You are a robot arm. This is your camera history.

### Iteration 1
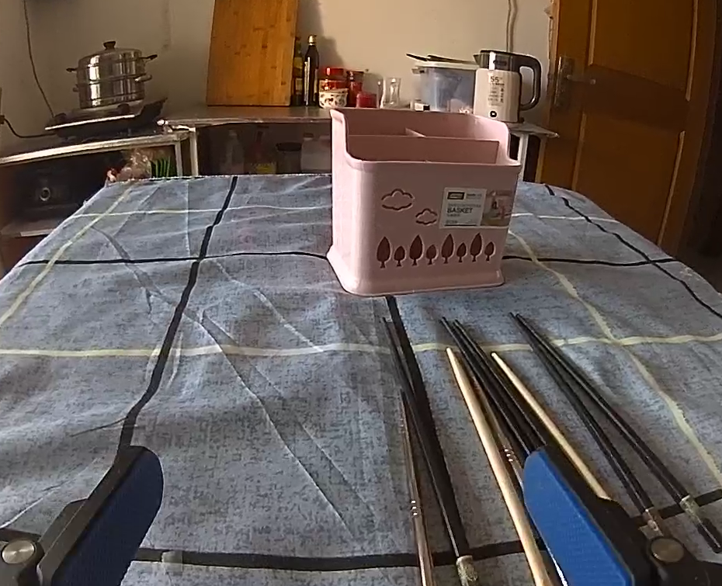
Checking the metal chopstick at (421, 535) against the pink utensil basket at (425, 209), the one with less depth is the metal chopstick.
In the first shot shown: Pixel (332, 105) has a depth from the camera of 1.561 meters.
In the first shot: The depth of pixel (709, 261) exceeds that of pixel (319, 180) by 1.926 meters.

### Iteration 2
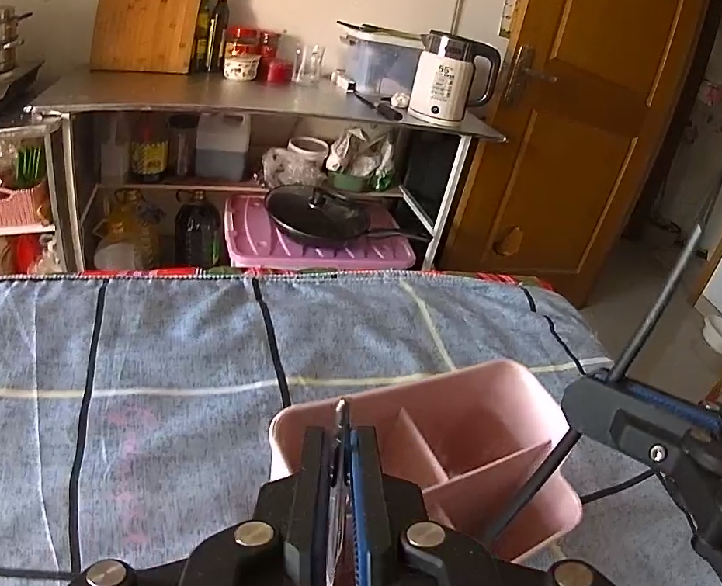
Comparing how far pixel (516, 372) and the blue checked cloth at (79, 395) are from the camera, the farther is the blue checked cloth at (79, 395).
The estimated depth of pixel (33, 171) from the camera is 0.940 meters.

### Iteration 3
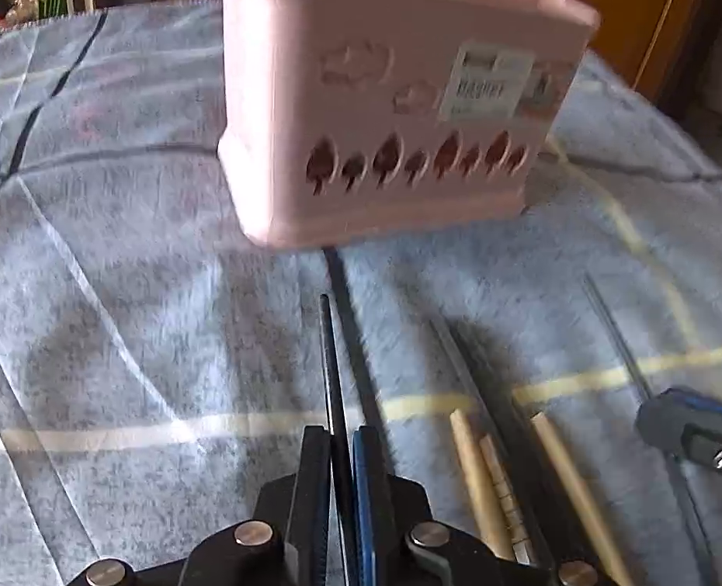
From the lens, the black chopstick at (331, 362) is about 0.153 meters away.

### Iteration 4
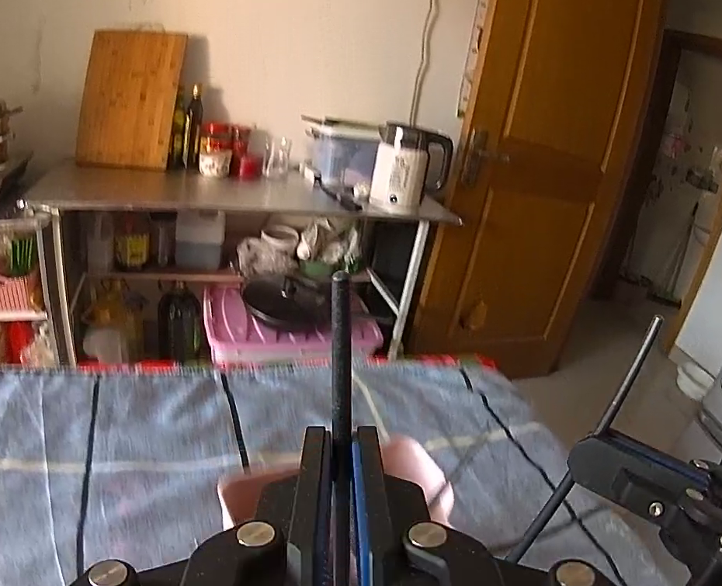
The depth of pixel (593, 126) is 1.505 meters.
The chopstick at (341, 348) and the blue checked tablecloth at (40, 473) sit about 0.432 meters from each other.

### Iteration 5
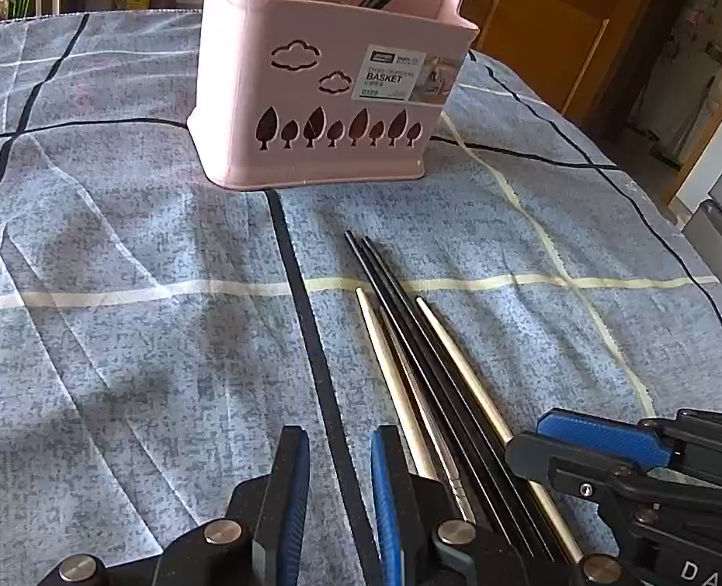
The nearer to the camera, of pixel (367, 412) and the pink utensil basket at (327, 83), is pixel (367, 412).

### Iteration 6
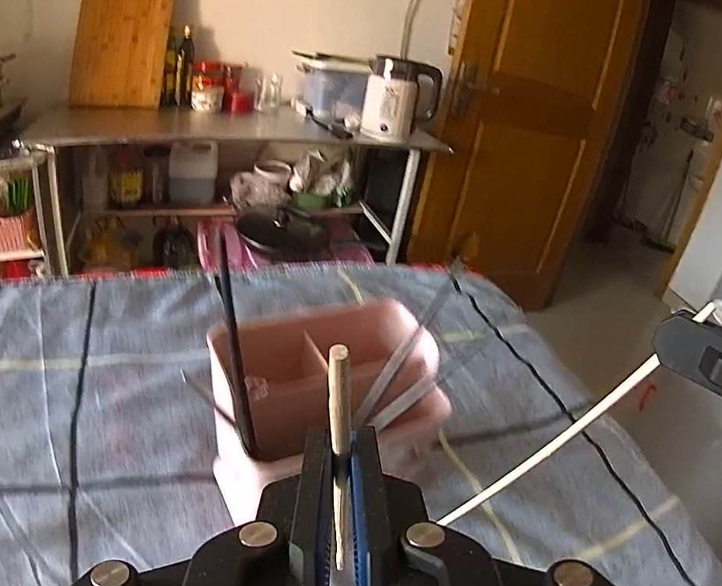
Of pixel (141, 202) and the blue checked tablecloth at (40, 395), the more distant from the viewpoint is pixel (141, 202).
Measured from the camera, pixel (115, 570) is 0.063 meters away.
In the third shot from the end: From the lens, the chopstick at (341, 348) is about 0.122 meters away.
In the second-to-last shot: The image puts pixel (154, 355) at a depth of 0.169 meters.
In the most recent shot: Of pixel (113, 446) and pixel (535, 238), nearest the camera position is pixel (113, 446).
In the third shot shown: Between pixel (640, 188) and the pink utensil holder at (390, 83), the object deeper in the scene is pixel (640, 188).
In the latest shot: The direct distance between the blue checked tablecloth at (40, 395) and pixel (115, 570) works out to 0.412 meters.
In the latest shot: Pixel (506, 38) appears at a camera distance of 1.323 meters.
